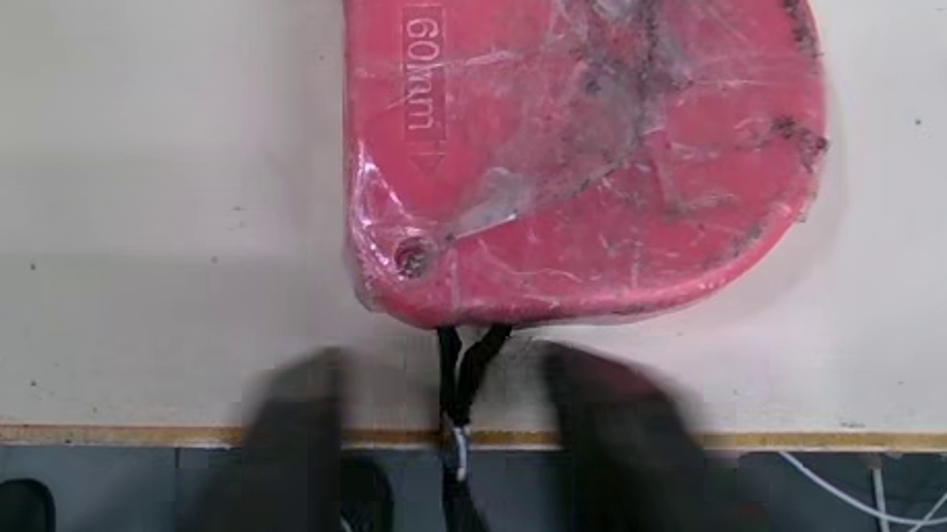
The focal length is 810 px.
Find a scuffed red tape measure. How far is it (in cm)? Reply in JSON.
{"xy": [570, 97], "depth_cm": 9.7}
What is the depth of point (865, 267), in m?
0.11
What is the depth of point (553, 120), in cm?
9.7
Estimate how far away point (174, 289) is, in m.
0.11
